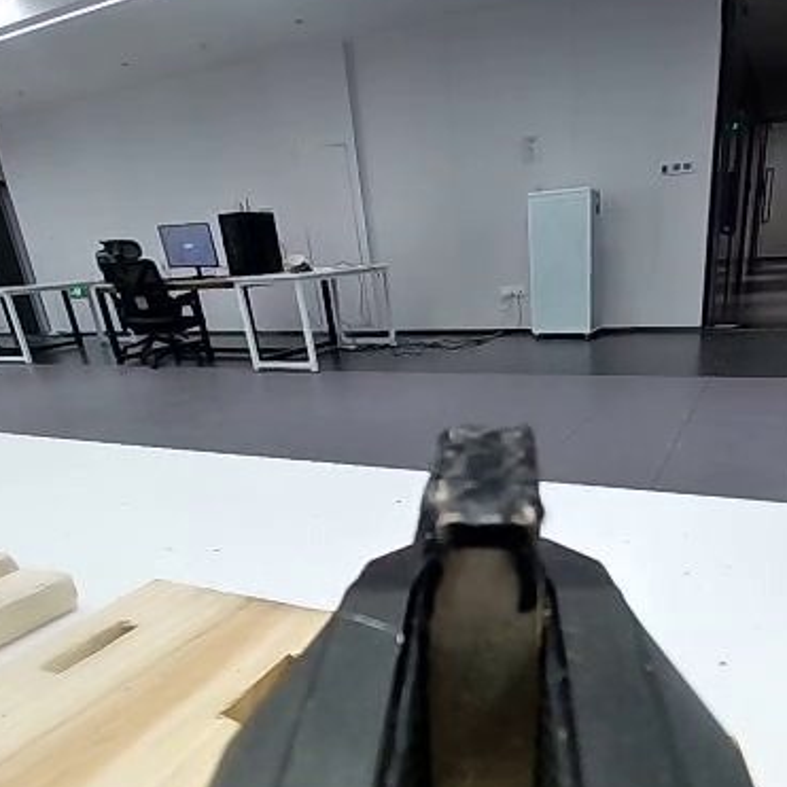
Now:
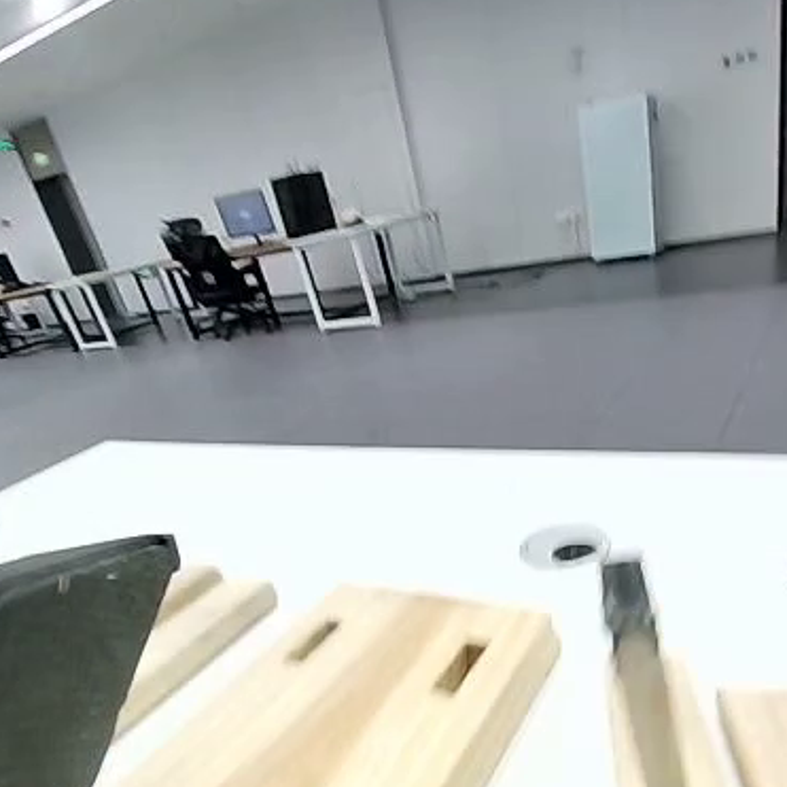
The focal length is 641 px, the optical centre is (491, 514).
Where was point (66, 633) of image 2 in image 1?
on the gripper
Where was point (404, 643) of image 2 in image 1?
[205, 654]
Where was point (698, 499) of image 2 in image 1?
[599, 525]
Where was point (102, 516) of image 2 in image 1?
out of view
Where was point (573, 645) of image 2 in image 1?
hidden
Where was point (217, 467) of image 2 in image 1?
[66, 461]
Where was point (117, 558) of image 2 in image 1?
on the gripper
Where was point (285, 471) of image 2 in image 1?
[143, 470]
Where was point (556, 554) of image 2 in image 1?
hidden
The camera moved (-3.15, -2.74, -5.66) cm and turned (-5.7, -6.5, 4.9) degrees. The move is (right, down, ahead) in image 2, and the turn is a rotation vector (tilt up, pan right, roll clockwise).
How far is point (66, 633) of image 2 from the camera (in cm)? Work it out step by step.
Same point in image 1: it moves with the camera, so can't triangulate
Depth by eye ≈ 7.0 cm
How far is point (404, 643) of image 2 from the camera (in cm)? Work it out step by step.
Same point in image 1: (205, 654)
Lens distortion: small
Corrected for the turn = (205, 654) rotated by (5.7, 6.5, -4.9) degrees = (302, 603)
Shift in x = 302 - 404 = -102 px
Pixels from centre = 302 - 491 = -189 px
Depth = (focal length * move right - pixels from centre * move ahead) / shift = (641 * (-3.15) - (-189) * (-5.66)) / (-102) = (-2019.15 - 1069.74) / (-102) = -3088.89 / (-102) = 30.3 cm
